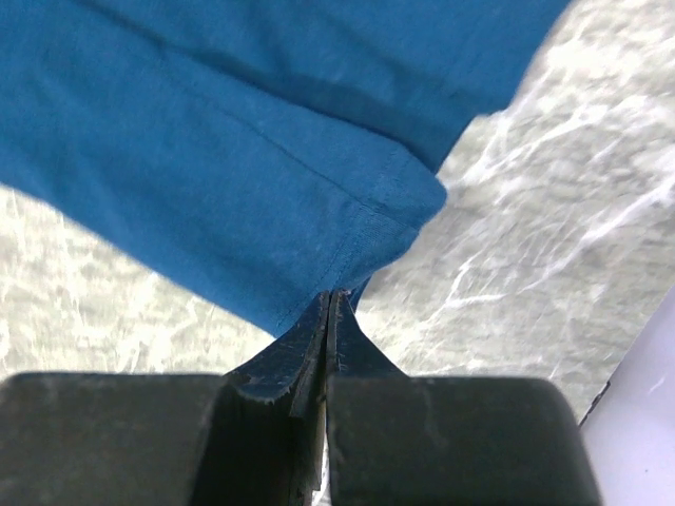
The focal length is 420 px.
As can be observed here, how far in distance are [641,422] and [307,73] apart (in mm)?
269

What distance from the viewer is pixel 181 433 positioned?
0.102ft

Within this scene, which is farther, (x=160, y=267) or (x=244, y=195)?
(x=160, y=267)

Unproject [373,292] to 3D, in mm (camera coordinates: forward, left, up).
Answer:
(220, -15, -22)

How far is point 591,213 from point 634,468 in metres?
0.165

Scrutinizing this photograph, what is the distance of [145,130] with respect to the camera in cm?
18.2

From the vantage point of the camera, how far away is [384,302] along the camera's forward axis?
222mm

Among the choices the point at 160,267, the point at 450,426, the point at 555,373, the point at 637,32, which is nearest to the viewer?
the point at 450,426

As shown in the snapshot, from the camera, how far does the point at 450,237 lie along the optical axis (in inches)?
8.04

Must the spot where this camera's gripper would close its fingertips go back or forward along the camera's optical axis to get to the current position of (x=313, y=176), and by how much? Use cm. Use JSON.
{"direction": "forward", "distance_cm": 3.8}

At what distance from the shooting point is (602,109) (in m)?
0.175

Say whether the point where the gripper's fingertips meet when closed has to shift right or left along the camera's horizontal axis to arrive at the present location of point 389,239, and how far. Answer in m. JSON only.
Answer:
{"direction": "right", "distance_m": 0.026}

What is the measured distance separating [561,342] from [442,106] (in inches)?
5.77

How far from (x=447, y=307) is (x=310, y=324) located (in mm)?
129

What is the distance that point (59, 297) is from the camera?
23.1cm

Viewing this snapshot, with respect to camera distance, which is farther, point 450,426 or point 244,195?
point 244,195

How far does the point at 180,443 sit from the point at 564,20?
19.5 cm

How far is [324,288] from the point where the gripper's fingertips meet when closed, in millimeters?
57

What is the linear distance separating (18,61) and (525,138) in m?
0.219

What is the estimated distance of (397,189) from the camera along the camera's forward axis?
186 mm

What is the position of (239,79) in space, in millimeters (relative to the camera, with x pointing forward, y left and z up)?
(174, 45, 72)

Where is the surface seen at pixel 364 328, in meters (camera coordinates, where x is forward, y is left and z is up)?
(0.230, -0.010, -0.043)

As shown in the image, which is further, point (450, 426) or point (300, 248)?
point (300, 248)

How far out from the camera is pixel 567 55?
6.57 inches

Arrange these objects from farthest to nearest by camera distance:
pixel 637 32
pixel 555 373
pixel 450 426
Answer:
1. pixel 555 373
2. pixel 637 32
3. pixel 450 426

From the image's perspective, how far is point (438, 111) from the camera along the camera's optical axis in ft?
0.581

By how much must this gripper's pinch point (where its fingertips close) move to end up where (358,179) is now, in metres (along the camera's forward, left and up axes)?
(0.037, -0.011, 0.050)
